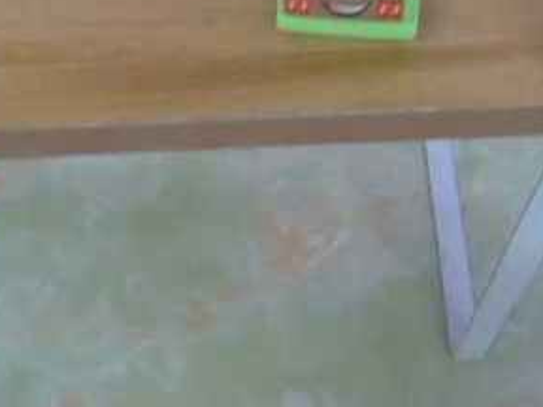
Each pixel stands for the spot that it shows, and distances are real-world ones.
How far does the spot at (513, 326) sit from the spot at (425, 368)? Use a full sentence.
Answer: The Euclidean distance from the spot at (425, 368) to the spot at (513, 326) measures 4.2 cm.
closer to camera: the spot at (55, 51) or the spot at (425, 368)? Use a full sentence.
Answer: In the depth comparison of the spot at (55, 51) and the spot at (425, 368), the closer one is the spot at (55, 51).
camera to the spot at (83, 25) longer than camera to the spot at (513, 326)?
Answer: No.
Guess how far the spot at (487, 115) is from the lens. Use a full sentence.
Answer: The estimated depth of the spot at (487, 115) from the camera is 15.7 cm.
